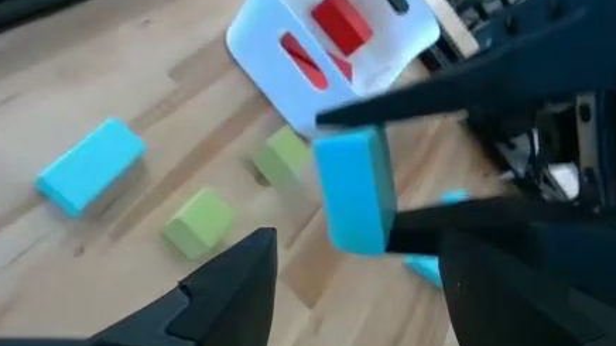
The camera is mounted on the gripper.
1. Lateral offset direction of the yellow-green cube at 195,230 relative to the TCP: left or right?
left
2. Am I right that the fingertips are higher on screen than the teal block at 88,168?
no
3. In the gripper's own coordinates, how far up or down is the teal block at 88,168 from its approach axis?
3 centimeters down
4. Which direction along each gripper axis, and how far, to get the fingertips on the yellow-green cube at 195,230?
9 centimeters left, then 7 centimeters down, then 15 centimeters forward
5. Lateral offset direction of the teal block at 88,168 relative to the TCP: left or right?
left
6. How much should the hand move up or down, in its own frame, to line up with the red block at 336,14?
5 centimeters up
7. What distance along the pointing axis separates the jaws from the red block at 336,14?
about 38 centimeters
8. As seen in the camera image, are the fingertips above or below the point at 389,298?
above
